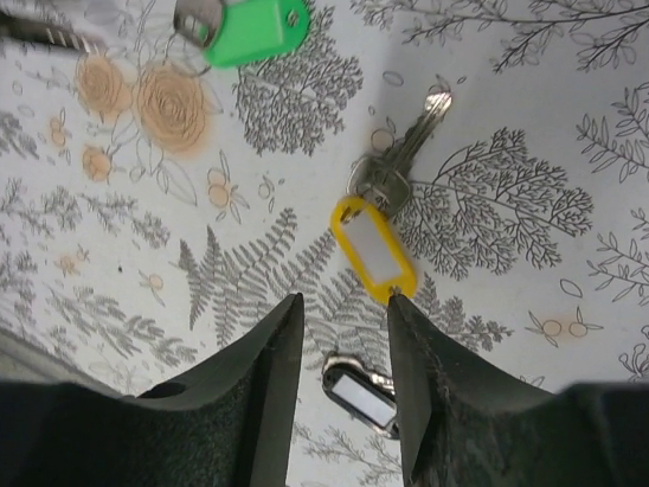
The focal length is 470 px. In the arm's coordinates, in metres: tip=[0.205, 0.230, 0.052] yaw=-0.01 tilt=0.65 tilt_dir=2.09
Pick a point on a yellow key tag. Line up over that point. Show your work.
Yellow key tag: at (364, 235)
Spot straight below the gripper: (387, 260)
Offset right in the image ≈ -0.010 m
Offset up in the image ≈ 0.010 m
Image right, in the arm's axes = (cos(yaw), sin(yaw)) = (cos(-0.01), sin(-0.01)) = (1.000, -0.010)
Image up, in the arm's axes = (-sin(yaw), cos(yaw)) = (0.010, 1.000)
Move = offset right × image right + offset up × image up = -0.010 × (1.000, -0.010) + 0.010 × (0.010, 1.000) = (-0.010, 0.010) m
Goal = tip + move = (0.205, 0.230) + (-0.010, 0.010) = (0.195, 0.240) m
Distance to move = √((-0.010)² + 0.010²) = 0.014 m
Lined up before the move (within 0.02 m)? 0.014 < 0.02, so yes
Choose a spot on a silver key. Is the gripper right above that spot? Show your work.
Silver key: at (380, 175)
Spot straight below the gripper: (387, 260)
Offset right in the image ≈ -0.002 m
Offset up in the image ≈ 0.034 m
Image right, in the arm's axes = (cos(yaw), sin(yaw)) = (cos(-0.01), sin(-0.01)) = (1.000, -0.010)
Image up, in the arm's axes = (-sin(yaw), cos(yaw)) = (0.010, 1.000)
Move = offset right × image right + offset up × image up = -0.002 × (1.000, -0.010) + 0.034 × (0.010, 1.000) = (-0.002, 0.034) m
Goal = tip + move = (0.205, 0.230) + (-0.002, 0.034) = (0.203, 0.264) m
Distance to move = √((-0.002)² + 0.034²) = 0.034 m
Lined up (within 0.02 m)? 0.034 ≥ 0.02, so no
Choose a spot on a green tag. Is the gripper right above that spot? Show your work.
Green tag: at (264, 27)
Spot straight below the gripper: (387, 260)
Offset right in the image ≈ -0.048 m
Offset up in the image ≈ 0.089 m
Image right, in the arm's axes = (cos(yaw), sin(yaw)) = (cos(-0.01), sin(-0.01)) = (1.000, -0.010)
Image up, in the arm's axes = (-sin(yaw), cos(yaw)) = (0.010, 1.000)
Move = offset right × image right + offset up × image up = -0.048 × (1.000, -0.010) + 0.089 × (0.010, 1.000) = (-0.047, 0.089) m
Goal = tip + move = (0.205, 0.230) + (-0.047, 0.089) = (0.158, 0.319) m
Distance to move = √((-0.047)² + 0.089²) = 0.101 m
Lined up (within 0.02 m)? 0.101 ≥ 0.02, so no
